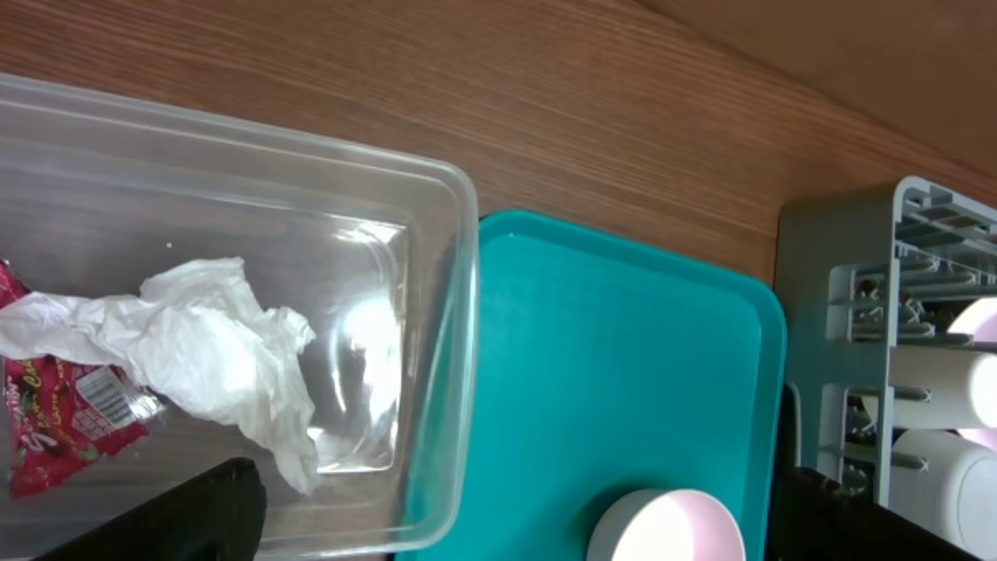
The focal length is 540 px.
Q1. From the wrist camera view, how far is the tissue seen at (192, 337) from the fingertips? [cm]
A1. From the end effector fingertips to the tissue seen at (192, 337) it is 22.7 centimeters.

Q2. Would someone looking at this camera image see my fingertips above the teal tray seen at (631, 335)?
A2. No.

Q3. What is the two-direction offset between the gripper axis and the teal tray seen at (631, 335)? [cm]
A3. Aligning the claw with the teal tray seen at (631, 335) in the end effector's frame takes 8.5 centimeters to the right and 13.8 centimeters down.

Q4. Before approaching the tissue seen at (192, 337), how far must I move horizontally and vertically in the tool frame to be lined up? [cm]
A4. The in-plane displacement from the gripper axis to the tissue seen at (192, 337) amounts to 15.9 centimeters to the left and 5.8 centimeters down.

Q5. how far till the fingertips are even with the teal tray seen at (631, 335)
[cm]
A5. Counting only the direction the gripper points, the teal tray seen at (631, 335) is ahead of the jaw tips by 29.4 centimeters.

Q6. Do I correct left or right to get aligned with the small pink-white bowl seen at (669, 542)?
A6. The lateral correction needed for the small pink-white bowl seen at (669, 542) is to the right.

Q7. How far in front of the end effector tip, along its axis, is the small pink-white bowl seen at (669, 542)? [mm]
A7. In the pointing direction, the distance still to close between the jaws and the small pink-white bowl seen at (669, 542) is 219 millimeters.

